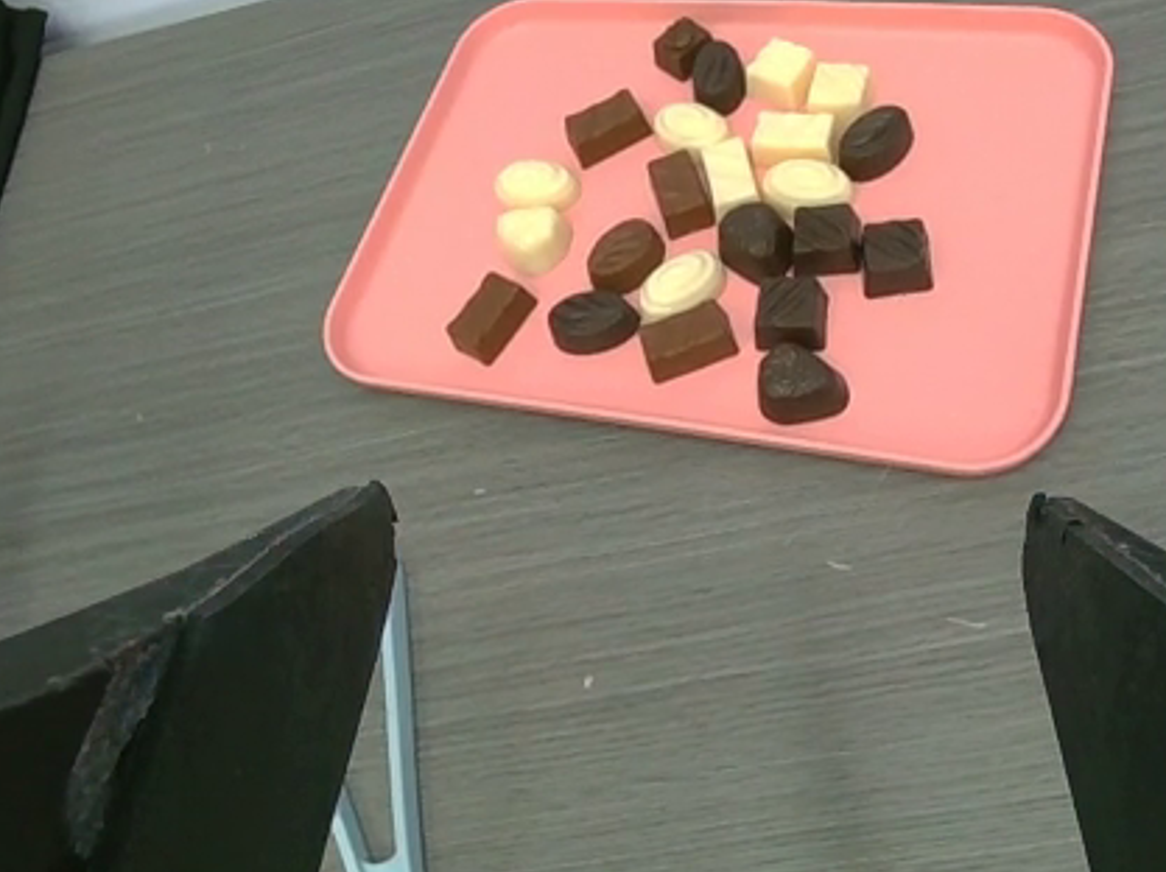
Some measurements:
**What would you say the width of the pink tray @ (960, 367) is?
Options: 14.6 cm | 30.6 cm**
30.6 cm

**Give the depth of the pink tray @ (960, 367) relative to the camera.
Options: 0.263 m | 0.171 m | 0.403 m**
0.403 m

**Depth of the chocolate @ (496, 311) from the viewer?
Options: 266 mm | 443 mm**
443 mm

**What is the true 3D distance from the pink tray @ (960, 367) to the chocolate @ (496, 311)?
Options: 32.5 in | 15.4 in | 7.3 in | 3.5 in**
7.3 in

